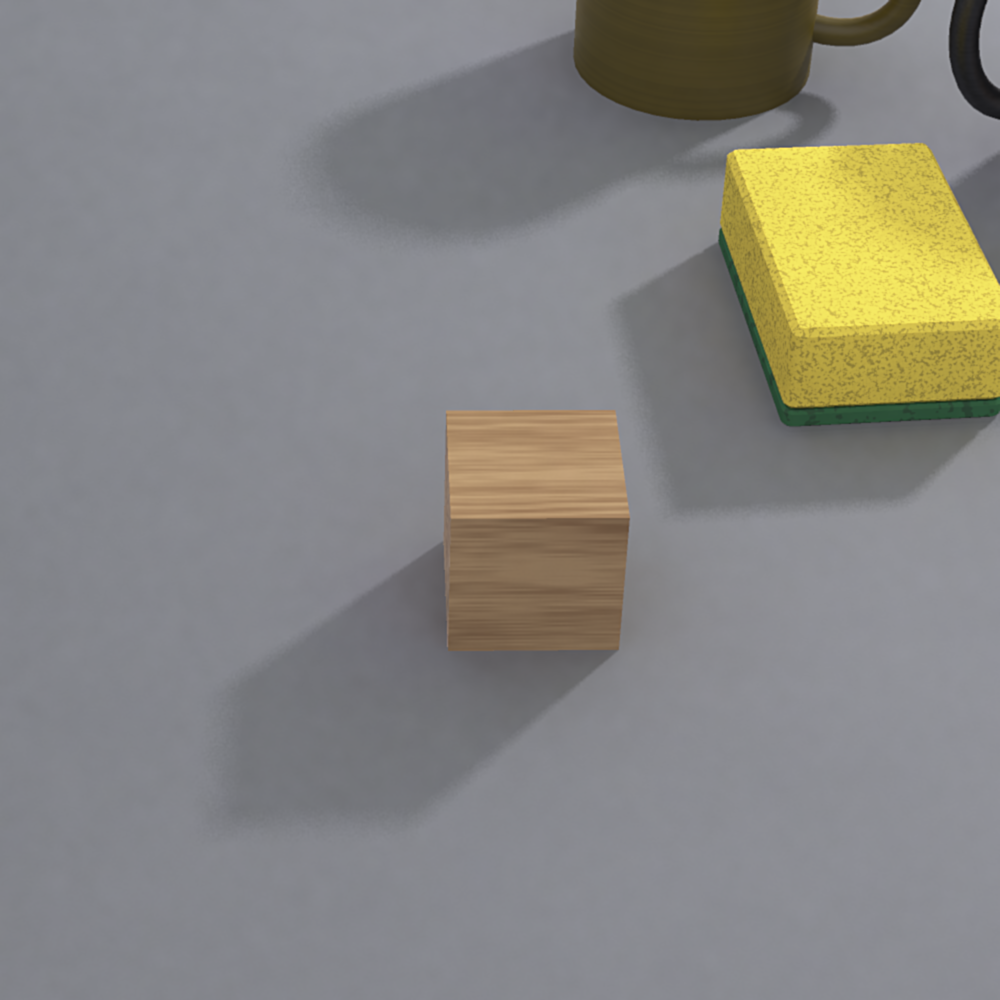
Need depth of the sponge at (861, 285) from the camera. Use millimeters. 693 mm
how much further is the spot at (877, 168) than the block at (534, 530) from the cam
Use millimeters. 152 mm
Which sits in front relative to the camera, the spot at (757, 313) or the spot at (431, 669)? The spot at (431, 669)
Please determine how far apart the block at (534, 530) and the sponge at (861, 285) are. Use millimeters. 156 mm
camera to the spot at (572, 514) distance pls
Use millimeters. 592 mm
How far is the spot at (128, 143) beyond the spot at (803, 379) as seen from the camera? Use millimeters. 125 mm
depth of the spot at (730, 963)
Use millimeters. 539 mm
